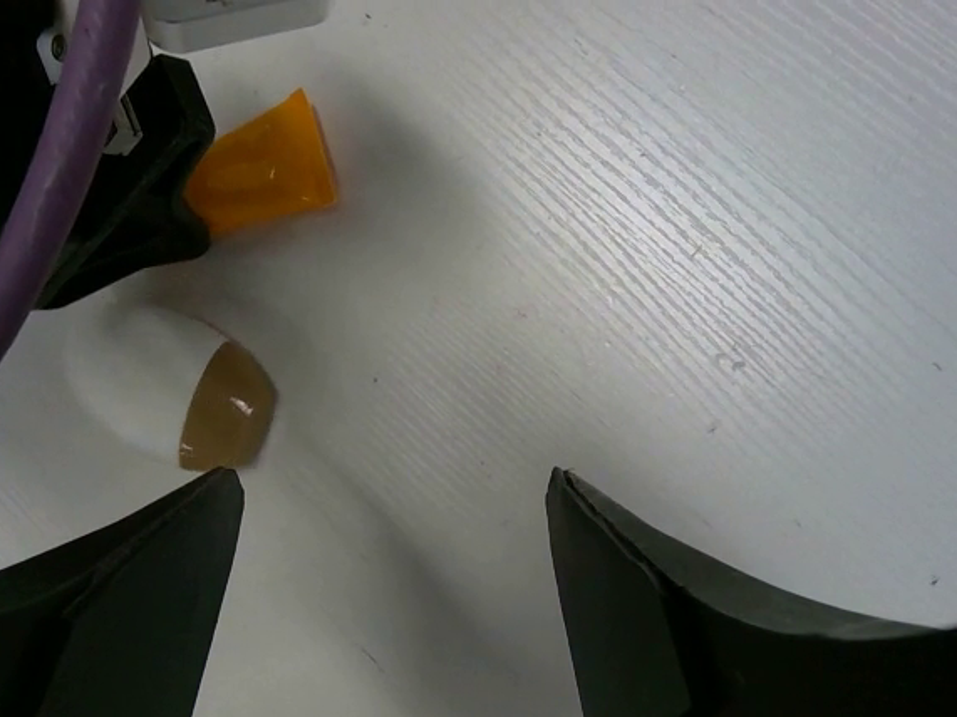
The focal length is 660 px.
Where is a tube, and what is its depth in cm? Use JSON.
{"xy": [267, 168], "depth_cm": 25.3}
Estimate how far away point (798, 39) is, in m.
0.207
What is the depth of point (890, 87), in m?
0.201
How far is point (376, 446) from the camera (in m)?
0.259
